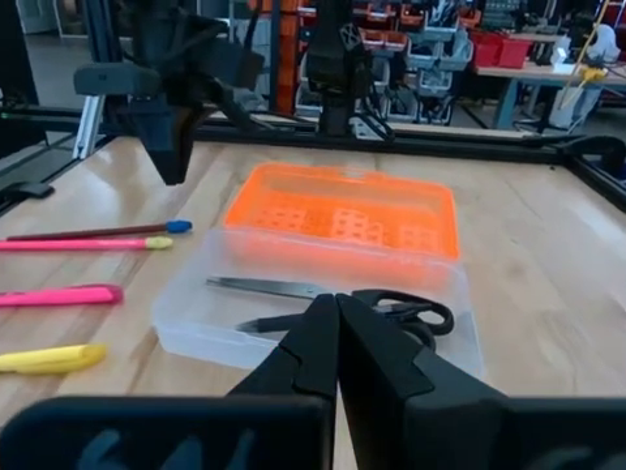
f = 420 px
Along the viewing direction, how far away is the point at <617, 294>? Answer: About 380 millimeters from the camera.
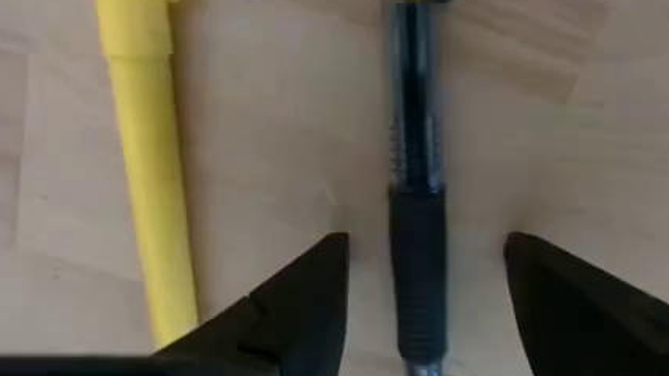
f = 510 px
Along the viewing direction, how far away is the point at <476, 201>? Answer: About 101 millimeters from the camera.
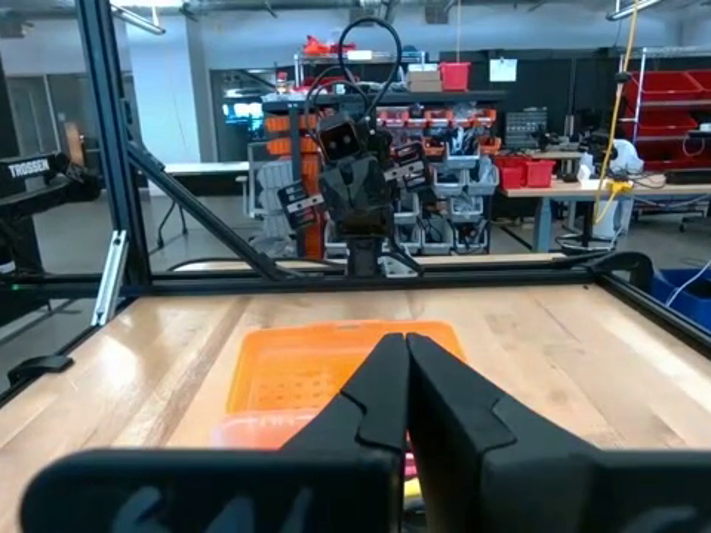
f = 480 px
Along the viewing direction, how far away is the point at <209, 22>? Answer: About 4365 millimeters from the camera.
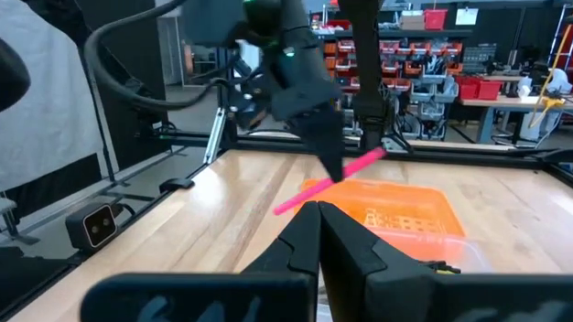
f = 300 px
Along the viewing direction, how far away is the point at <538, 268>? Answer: About 338 millimeters from the camera.
